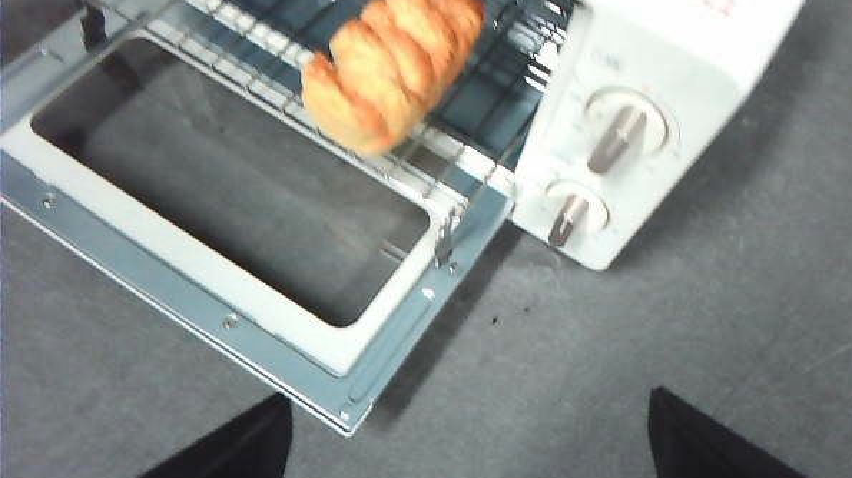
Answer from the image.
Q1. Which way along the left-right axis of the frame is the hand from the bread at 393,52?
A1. right

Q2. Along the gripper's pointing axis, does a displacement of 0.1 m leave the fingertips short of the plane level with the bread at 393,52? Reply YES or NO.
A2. YES

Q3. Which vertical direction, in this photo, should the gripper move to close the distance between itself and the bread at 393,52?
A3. up

